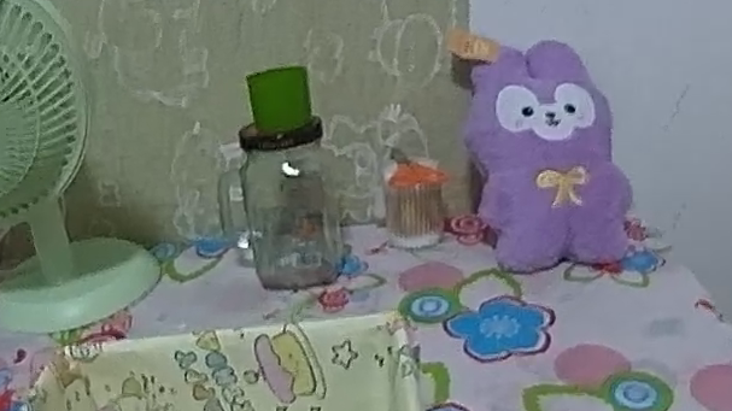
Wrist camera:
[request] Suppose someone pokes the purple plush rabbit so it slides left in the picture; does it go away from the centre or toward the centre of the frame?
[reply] toward the centre
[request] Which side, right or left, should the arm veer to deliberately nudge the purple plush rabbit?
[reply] right
